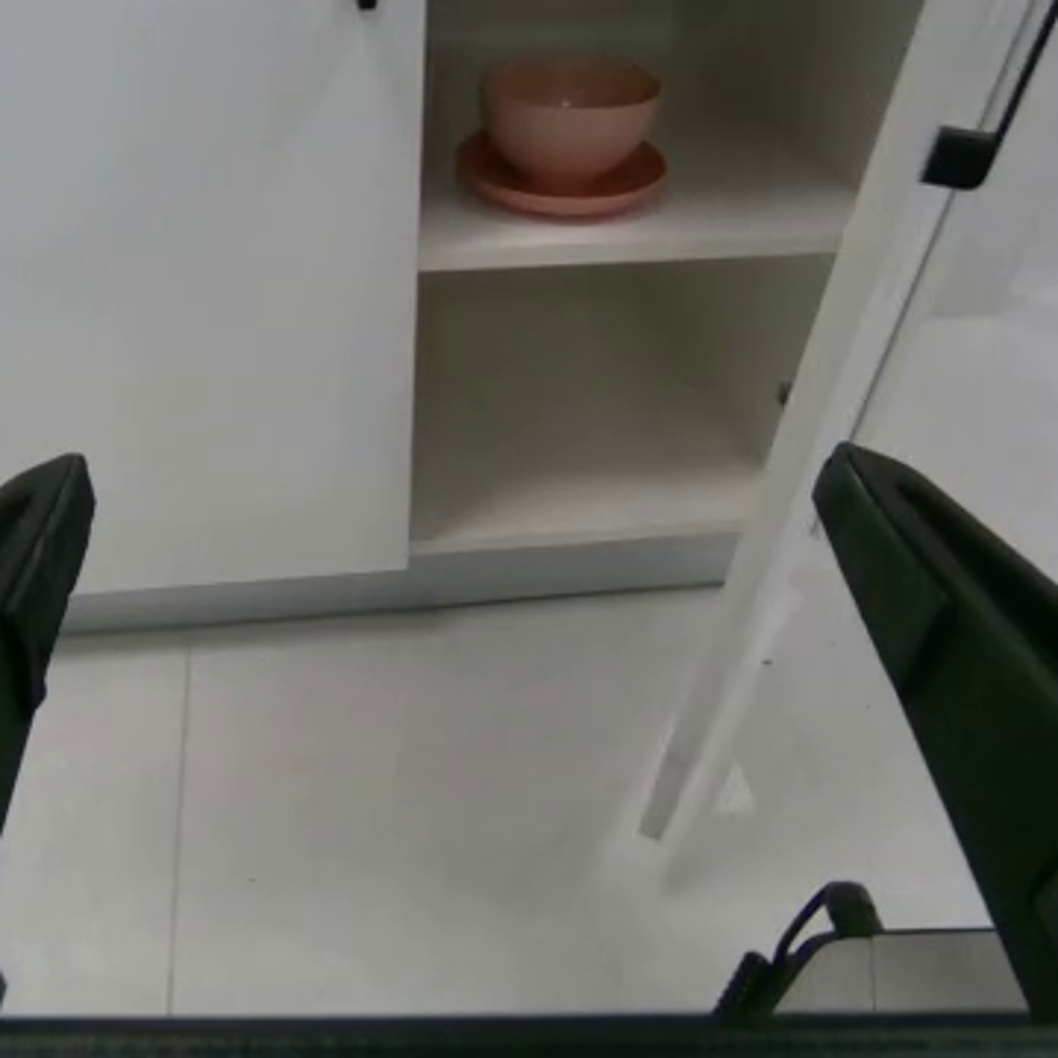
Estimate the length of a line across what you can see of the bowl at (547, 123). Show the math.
Actual size: about 12.6 cm
Opposite edges: (486, 123), (650, 123)
Size in pixels = 650 - 486 = 164 px
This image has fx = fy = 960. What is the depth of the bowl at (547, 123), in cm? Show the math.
Distance = focal length * actual size / size in pixels = 960 * 12.6 / 164 = 73.8 cm
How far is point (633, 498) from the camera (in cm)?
94.0
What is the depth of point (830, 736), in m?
0.882
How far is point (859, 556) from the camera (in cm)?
12.0
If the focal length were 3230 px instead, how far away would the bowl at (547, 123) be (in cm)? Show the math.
Distance = focal length * actual size / size in pixels = 3230 * 12.6 / 164 = 248.2 cm
